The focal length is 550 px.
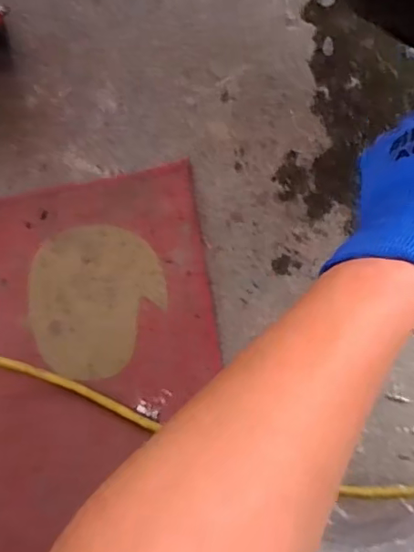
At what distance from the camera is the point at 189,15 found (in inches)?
19.45

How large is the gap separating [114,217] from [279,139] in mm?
168

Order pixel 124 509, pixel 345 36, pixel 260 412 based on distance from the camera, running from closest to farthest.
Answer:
1. pixel 124 509
2. pixel 260 412
3. pixel 345 36

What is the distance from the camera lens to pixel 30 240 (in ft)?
1.690

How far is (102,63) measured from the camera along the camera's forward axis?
0.505 meters

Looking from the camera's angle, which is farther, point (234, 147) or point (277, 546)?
point (234, 147)

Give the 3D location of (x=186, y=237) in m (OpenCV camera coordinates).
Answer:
(-0.019, -0.036, 0.504)

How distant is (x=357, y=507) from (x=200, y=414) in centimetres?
30.8

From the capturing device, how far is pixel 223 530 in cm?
20.9

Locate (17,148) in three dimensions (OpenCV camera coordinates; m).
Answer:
(-0.182, -0.123, 0.517)

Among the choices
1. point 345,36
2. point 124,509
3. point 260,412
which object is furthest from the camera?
point 345,36

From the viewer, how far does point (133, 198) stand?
1.651 feet

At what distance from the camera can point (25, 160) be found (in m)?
0.517

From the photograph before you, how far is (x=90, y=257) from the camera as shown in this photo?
0.514 m

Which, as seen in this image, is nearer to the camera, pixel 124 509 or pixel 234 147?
pixel 124 509

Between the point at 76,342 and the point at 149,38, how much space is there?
29.1 cm

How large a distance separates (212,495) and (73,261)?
13.45 inches

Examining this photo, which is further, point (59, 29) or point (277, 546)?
point (59, 29)

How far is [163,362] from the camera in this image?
1.631 ft

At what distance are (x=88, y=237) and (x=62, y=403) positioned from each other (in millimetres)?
160

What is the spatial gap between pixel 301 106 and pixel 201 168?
0.345 feet

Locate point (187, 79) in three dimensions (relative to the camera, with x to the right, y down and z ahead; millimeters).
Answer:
(-19, -182, 500)

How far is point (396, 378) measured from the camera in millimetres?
489
